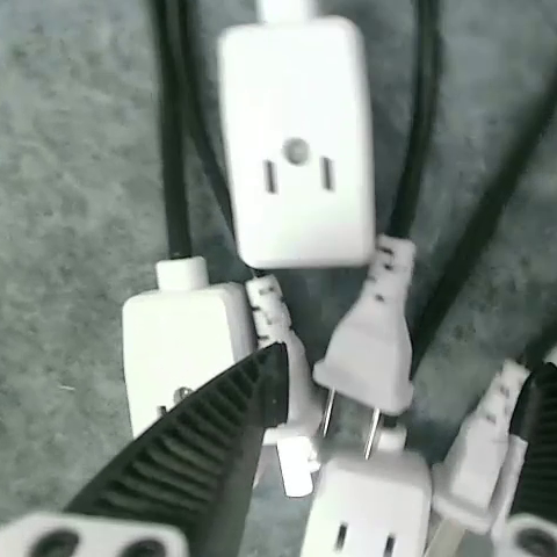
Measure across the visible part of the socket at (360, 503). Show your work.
True size ≈ 2.8 cm
Opposite edges: (312, 503), (429, 503)
Size in pixels = 429 − 312 = 117 px
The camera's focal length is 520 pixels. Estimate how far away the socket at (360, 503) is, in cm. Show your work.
Distance = focal length × true size ÷ size in pixels = 520 × 2.8 ÷ 117 = 12.4 cm
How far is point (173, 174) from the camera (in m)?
0.128
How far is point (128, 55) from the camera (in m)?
0.127
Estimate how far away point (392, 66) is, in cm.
12.4
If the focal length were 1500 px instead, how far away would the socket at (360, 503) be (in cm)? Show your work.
Distance = focal length × true size ÷ size in pixels = 1500 × 2.8 ÷ 117 = 35.9 cm
